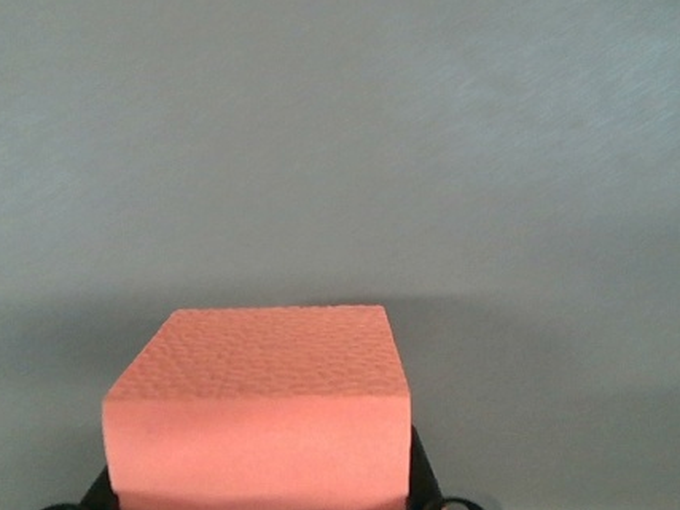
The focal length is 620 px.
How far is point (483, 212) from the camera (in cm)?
21.6
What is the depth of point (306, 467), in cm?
11.1
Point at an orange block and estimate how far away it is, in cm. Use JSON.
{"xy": [255, 426], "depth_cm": 11.0}
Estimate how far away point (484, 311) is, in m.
0.22
